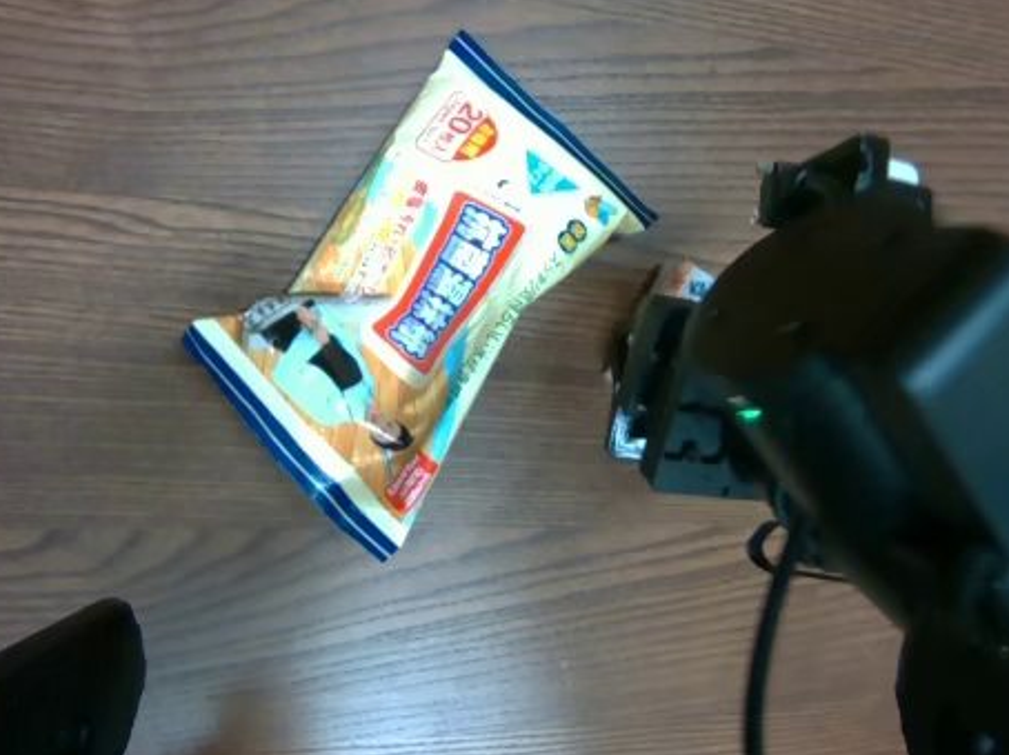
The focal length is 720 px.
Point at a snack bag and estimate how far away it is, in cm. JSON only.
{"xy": [350, 363], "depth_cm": 32.8}
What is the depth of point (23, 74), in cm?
32.9
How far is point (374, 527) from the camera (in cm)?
34.5
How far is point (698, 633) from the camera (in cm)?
43.5
